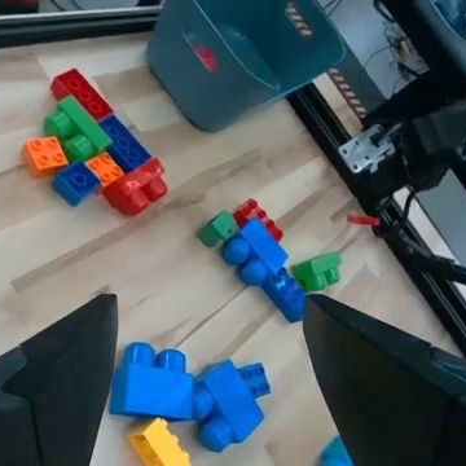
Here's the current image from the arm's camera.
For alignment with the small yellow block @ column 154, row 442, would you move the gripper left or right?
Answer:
The answer is left.
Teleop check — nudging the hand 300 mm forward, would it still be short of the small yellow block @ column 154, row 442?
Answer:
nope
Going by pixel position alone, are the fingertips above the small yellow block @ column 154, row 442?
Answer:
Yep.
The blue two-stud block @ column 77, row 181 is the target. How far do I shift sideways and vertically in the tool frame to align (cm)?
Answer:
The gripper should go 10.5 cm left and 3.3 cm down.
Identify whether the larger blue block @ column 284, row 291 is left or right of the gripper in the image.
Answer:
Confirmed: right.
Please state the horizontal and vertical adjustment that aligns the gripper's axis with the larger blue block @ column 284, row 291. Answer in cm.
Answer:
The in-plane displacement from the gripper axis to the larger blue block @ column 284, row 291 amounts to 11.6 cm right and 17.1 cm down.
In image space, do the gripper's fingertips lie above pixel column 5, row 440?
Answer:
Yep.
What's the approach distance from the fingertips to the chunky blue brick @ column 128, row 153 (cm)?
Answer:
The chunky blue brick @ column 128, row 153 is 35.3 cm ahead.
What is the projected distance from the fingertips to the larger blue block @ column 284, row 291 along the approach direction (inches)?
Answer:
13.4 in or so.
